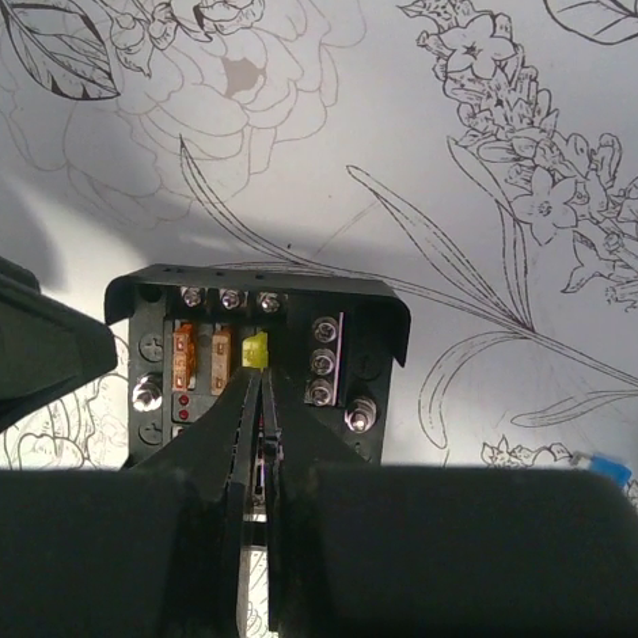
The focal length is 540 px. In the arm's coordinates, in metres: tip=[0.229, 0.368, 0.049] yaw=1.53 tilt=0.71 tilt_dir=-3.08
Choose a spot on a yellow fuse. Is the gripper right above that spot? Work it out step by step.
Yellow fuse: at (255, 356)
Going straight down, the gripper lands at: (261, 346)
Gap right in the image ≈ 0.002 m
Gap up in the image ≈ 0.004 m
Image right, in the arm's axes = (cos(yaw), sin(yaw)) = (cos(1.53), sin(1.53)) = (0.041, 0.999)
Image up, in the arm's axes = (-sin(yaw), cos(yaw)) = (-0.999, 0.041)
Move = gap right × image right + gap up × image up = 0.002 × (0.041, 0.999) + 0.004 × (-0.999, 0.041) = (-0.004, 0.002) m
Target = tip + move = (0.229, 0.368) + (-0.004, 0.002) = (0.225, 0.370) m
Distance to move = √((-0.004)² + 0.002²) = 0.004 m
Lined up (within 0.02 m)? 0.004 < 0.02, so yes
